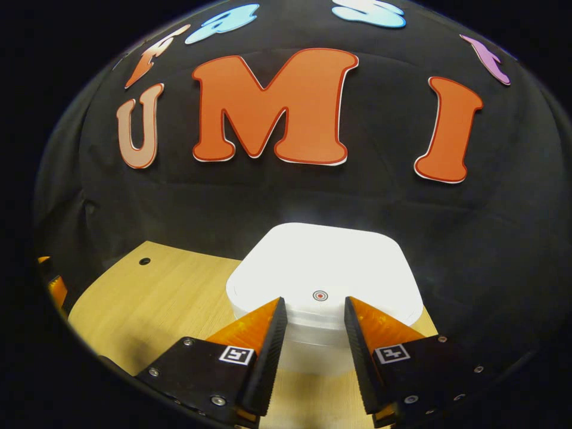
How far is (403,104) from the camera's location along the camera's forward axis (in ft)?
0.835

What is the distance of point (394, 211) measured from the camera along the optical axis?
0.391 meters

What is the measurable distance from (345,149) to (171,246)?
73.5cm

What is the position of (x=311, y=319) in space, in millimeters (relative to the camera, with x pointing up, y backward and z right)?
(-101, -136, 18)

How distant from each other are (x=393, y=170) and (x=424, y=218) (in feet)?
0.564

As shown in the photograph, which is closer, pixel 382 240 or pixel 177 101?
pixel 382 240

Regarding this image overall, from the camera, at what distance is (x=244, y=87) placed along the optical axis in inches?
11.28

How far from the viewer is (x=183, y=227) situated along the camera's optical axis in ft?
1.888

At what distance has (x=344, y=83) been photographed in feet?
0.852

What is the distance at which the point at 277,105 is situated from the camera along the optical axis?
0.306 meters

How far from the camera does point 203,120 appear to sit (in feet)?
1.107

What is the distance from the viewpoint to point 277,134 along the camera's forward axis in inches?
13.52

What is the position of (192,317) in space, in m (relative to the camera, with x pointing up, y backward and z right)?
(-0.293, -0.377, -0.255)

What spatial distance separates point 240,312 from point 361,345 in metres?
0.120

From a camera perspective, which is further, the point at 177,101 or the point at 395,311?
the point at 177,101

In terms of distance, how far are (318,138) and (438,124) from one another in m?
0.262

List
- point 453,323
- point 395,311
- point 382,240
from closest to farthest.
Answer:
point 395,311 < point 382,240 < point 453,323

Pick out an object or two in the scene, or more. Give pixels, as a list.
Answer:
- lid (325,269)
